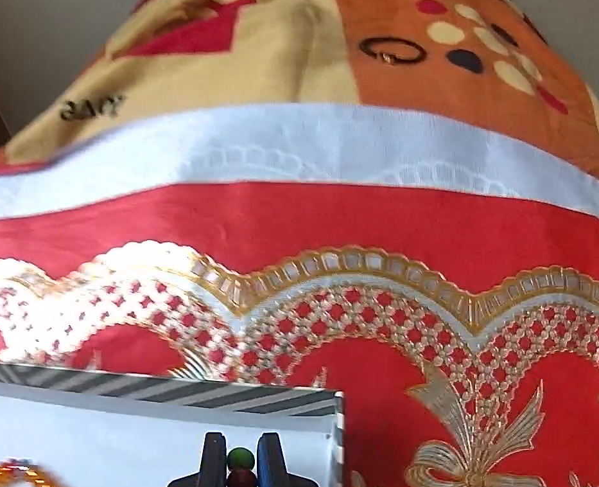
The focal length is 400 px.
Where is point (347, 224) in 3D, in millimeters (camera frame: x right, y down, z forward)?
(22, -9, 186)

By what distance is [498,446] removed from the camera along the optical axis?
0.459 ft

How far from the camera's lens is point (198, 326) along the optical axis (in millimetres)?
165

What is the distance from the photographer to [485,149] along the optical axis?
0.20 metres

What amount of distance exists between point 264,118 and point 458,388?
0.16m

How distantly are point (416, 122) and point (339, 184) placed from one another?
57mm

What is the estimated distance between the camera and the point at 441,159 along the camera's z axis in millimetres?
195

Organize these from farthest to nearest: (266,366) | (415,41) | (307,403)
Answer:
(415,41)
(266,366)
(307,403)

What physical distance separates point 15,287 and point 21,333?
35 mm

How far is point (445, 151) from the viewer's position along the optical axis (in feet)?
0.64

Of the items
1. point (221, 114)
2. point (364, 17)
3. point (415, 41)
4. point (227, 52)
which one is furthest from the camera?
point (364, 17)

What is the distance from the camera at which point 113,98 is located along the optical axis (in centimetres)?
25.4

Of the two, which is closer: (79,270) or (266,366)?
(266,366)

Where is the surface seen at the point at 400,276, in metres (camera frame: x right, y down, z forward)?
(0.046, 0.013, 0.176)

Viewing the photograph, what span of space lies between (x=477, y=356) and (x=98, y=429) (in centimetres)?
17.7

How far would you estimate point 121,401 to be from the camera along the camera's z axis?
0.480 ft

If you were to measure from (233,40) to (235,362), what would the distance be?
0.22 m

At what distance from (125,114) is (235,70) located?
0.256ft

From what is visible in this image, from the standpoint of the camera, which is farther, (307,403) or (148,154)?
(148,154)

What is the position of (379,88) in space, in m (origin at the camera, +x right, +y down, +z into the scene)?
(0.050, -0.094, 0.222)

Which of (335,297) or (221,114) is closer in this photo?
(335,297)

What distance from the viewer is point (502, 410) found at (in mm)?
149

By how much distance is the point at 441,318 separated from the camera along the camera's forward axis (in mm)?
169
